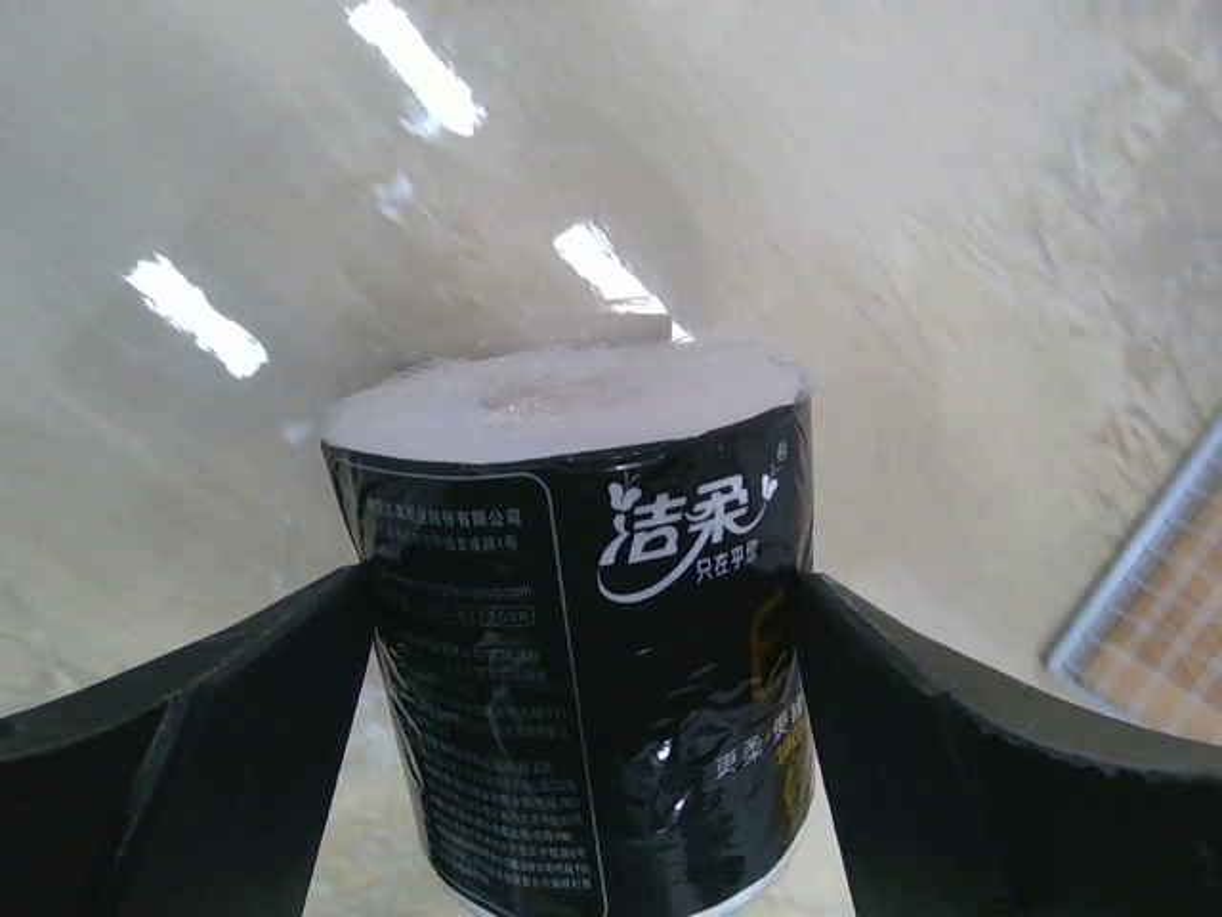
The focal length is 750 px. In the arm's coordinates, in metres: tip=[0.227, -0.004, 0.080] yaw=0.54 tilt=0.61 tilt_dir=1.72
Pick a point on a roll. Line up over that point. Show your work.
Roll: at (579, 524)
Spot straight below the gripper: (582, 587)
Gap right in the picture ≈ -0.007 m
Gap up in the picture ≈ 0.025 m
Picture right, in the arm's axes = (cos(yaw), sin(yaw)) = (cos(0.54), sin(0.54)) = (0.858, 0.514)
Picture up, in the arm's axes = (-sin(yaw), cos(yaw)) = (-0.514, 0.858)
Move = gap right × picture right + gap up × picture up = -0.007 × (0.858, 0.514) + 0.025 × (-0.514, 0.858) = (-0.019, 0.018) m
New position = tip + move = (0.227, -0.004) + (-0.019, 0.018) = (0.208, 0.014) m
Length of the move = √((-0.019)² + 0.018²) = 0.026 m
Lined up already (within 0.02 m)? 0.026 ≥ 0.02, so no
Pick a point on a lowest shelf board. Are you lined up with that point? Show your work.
Lowest shelf board: at (1138, 648)
Spot straight below the gripper: (582, 587)
Gap right in the picture ≈ 0.227 m
Gap up in the picture ≈ -0.077 m
Picture right, in the arm's axes = (cos(yaw), sin(yaw)) = (cos(0.54), sin(0.54)) = (0.858, 0.514)
Picture up, in the arm's axes = (-sin(yaw), cos(yaw)) = (-0.514, 0.858)
Move = gap right × picture right + gap up × picture up = 0.227 × (0.858, 0.514) + (-0.077) × (-0.514, 0.858) = (0.234, 0.051) m
New position = tip + move = (0.227, -0.004) + (0.234, 0.051) = (0.461, 0.047) m
Length of the move = √(0.234² + 0.051²) = 0.239 m
Lined up (within 0.02 m)? 0.239 ≥ 0.02, so no
